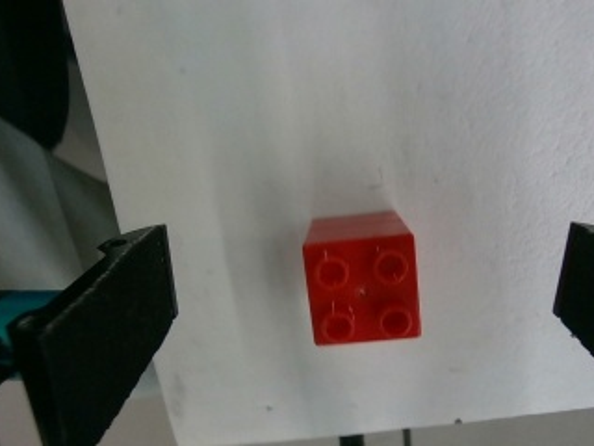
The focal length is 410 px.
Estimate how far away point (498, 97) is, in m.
0.140
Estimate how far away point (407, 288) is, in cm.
11.3
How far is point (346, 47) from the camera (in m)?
0.137
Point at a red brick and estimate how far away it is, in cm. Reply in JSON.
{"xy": [359, 277], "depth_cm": 11.2}
